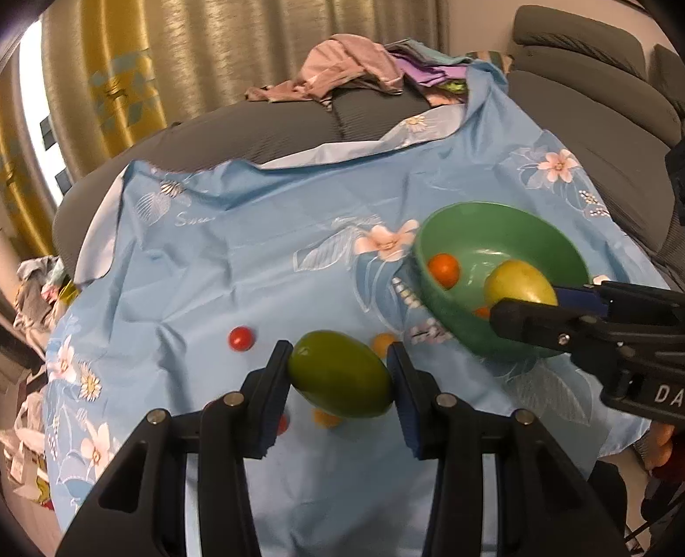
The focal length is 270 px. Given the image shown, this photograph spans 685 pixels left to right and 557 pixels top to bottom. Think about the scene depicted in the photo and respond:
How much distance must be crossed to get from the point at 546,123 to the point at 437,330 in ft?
2.425

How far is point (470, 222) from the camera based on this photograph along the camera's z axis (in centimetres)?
31.7

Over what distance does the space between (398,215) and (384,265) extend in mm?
152

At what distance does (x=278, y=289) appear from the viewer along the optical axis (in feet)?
1.060

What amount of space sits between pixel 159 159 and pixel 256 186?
0.226m

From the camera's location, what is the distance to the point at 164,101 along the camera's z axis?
63.7 centimetres

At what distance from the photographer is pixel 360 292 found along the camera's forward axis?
0.318 metres

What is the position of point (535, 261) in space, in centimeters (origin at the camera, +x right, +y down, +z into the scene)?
(26.0, -2.4, 29.4)

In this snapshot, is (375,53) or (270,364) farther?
(375,53)

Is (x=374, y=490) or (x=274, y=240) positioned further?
(x=274, y=240)

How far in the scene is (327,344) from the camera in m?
0.099

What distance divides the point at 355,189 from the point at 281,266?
24.4 centimetres

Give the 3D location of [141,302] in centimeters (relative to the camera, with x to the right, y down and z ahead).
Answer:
(-31.9, 3.8, 33.7)

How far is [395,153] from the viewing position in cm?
58.2

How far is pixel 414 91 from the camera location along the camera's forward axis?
23.17 inches

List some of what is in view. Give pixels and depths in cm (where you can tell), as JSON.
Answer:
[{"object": "green mango", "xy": [339, 380], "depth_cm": 9.2}, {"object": "red tomato", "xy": [241, 339], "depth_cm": 26.9}, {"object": "small orange fruit", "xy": [382, 342]}, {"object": "blue cloth", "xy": [256, 257], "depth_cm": 37.4}]

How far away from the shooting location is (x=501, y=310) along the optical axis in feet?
0.342

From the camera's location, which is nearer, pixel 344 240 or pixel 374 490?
pixel 374 490
